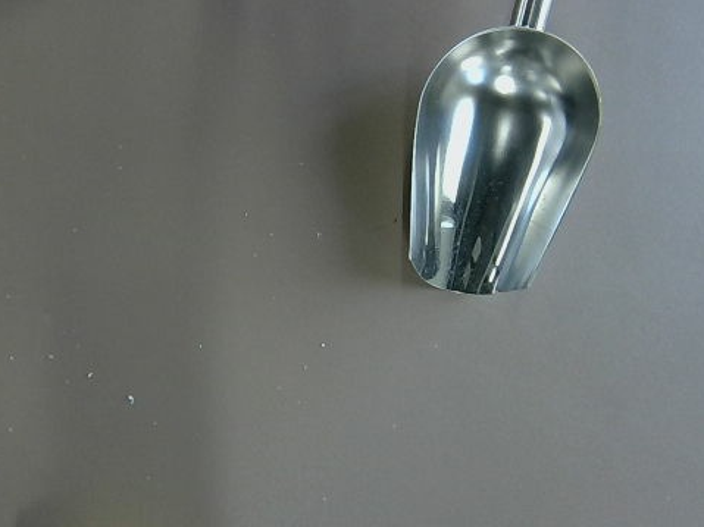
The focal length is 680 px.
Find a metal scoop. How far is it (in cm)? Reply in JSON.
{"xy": [509, 103], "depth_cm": 37.6}
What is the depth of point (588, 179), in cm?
40.0
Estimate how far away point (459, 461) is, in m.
0.39
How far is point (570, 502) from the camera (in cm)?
39.0
